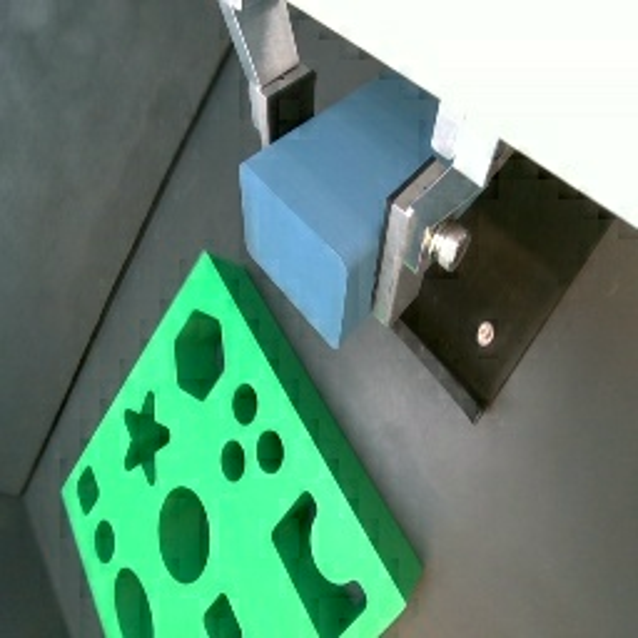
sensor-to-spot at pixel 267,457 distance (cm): 27.6
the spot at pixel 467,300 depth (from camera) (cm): 25.4
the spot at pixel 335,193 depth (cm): 12.7
